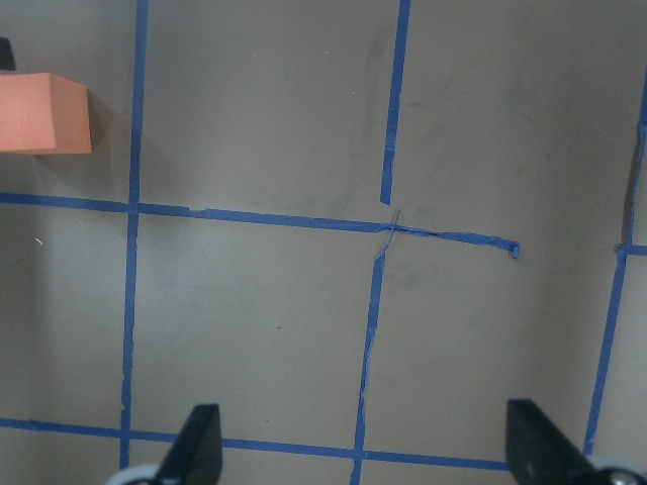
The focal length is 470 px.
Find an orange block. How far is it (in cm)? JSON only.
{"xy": [43, 106], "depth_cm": 38.5}
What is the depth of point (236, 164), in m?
0.450
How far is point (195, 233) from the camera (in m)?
0.460
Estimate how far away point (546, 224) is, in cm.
45.5
